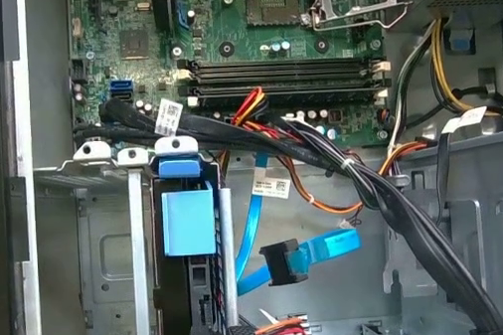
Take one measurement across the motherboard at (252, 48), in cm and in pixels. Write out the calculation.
Actual size ≈ 24.5 cm
Edge pixels: (71, 48), (383, 48)
Size in the image = 383 - 71 = 312 px
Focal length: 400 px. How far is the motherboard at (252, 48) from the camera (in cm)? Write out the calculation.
Distance from the camera = focal length * actual size / size in the image = 400 * 24.5 / 312 = 31.4 cm
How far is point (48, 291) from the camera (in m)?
0.226
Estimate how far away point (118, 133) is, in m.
0.248
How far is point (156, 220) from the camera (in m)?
0.166
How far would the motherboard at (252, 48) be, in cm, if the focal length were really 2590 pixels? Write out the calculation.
Distance from the camera = focal length * actual size / size in the image = 2590 * 24.5 / 312 = 203.4 cm
